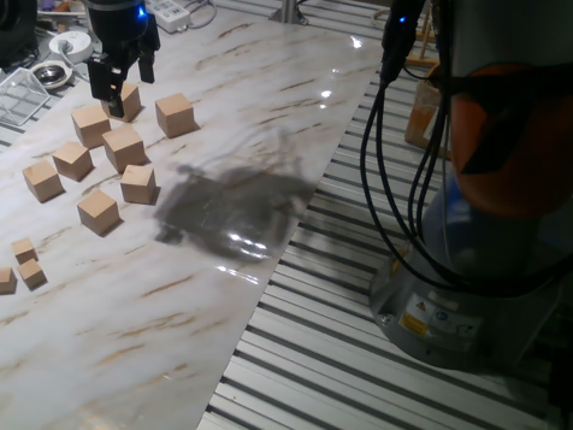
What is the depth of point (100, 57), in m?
0.735
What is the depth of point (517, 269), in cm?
65.2
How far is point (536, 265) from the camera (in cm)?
66.0
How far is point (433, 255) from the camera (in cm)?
68.2
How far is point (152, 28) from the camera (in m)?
0.807
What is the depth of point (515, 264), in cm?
65.0
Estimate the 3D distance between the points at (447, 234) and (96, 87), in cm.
49.3
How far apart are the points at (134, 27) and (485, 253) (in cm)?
51.8
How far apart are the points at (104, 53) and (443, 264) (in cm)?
51.2
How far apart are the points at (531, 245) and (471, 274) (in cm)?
7.6
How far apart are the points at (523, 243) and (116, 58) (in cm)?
55.9
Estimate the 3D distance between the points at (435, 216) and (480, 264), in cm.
7.8
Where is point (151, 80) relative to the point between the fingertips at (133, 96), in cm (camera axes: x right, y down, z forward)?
2.6, -3.0, 1.9
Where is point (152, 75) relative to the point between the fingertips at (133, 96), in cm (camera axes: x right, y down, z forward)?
2.8, -3.6, 1.1
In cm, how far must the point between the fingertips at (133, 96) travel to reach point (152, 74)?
4.8
